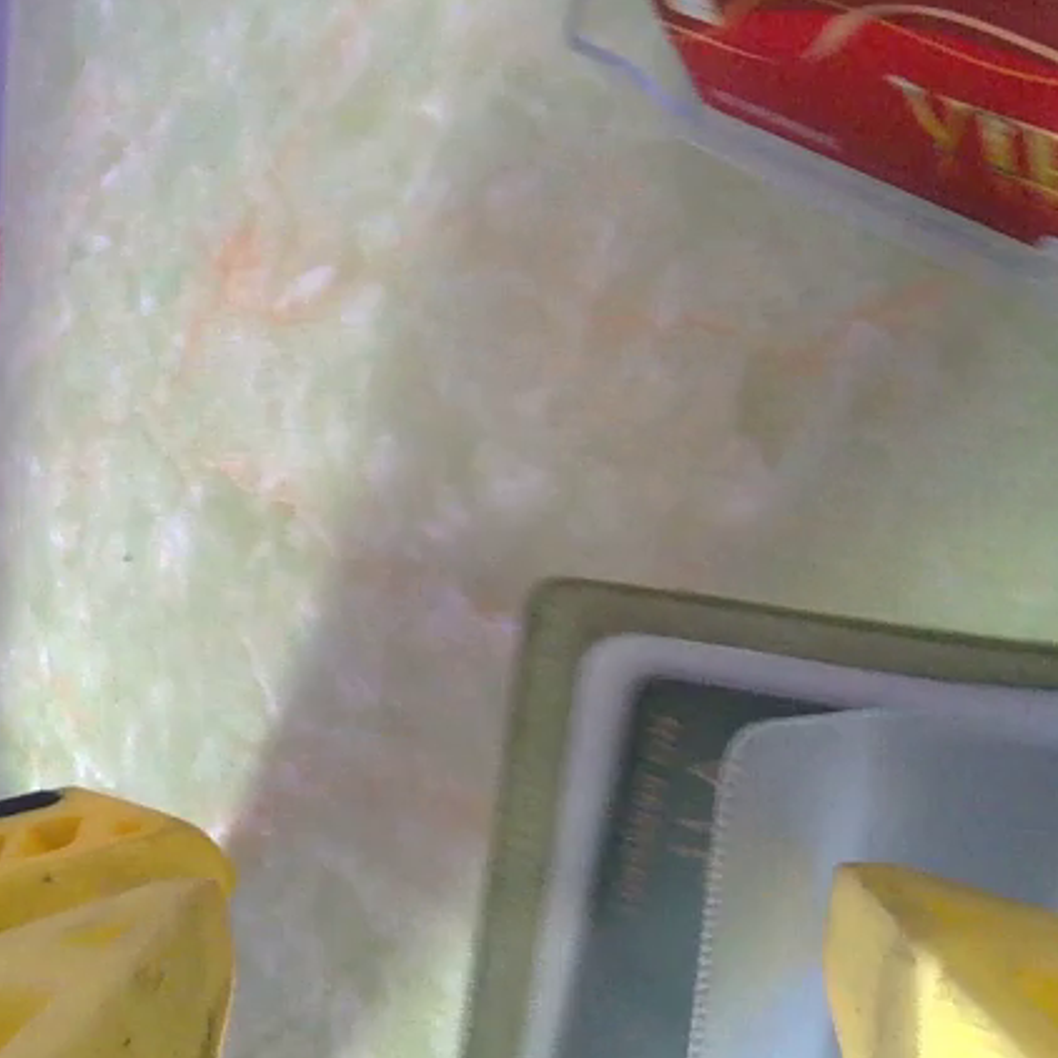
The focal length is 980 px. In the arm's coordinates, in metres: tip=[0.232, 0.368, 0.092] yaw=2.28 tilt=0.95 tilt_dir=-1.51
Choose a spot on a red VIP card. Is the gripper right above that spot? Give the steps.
Red VIP card: pixel (1006, 73)
Where the gripper would land: (917, 799)
Error right in the image ≈ 0.031 m
Error up in the image ≈ 0.087 m
Image right, in the arm's axes = (cos(yaw), sin(yaw)) = (cos(2.28), sin(2.28)) = (-0.651, 0.759)
Image up, in the arm's axes = (-sin(yaw), cos(yaw)) = (-0.759, -0.651)
Move = error right · image right + error up · image up = 0.031 · (-0.651, 0.759) + 0.087 · (-0.759, -0.651) = (-0.086, -0.033) m
New position = tip + move = (0.232, 0.368) + (-0.086, -0.033) = (0.146, 0.335) m
Distance to move = √((-0.086)² + (-0.033)²) = 0.092 m
Lined up (within 0.02 m)? 0.092 ≥ 0.02, so no
